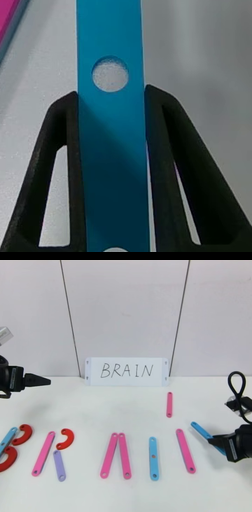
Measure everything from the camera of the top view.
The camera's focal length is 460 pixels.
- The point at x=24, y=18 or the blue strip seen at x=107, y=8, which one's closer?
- the blue strip seen at x=107, y=8
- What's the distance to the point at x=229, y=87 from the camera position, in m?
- 0.170 m
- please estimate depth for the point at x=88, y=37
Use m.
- 0.128 m
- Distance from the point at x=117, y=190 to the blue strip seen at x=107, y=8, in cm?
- 5.1 cm
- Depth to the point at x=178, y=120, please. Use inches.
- 4.7 in
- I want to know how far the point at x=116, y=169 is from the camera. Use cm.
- 12.3 cm
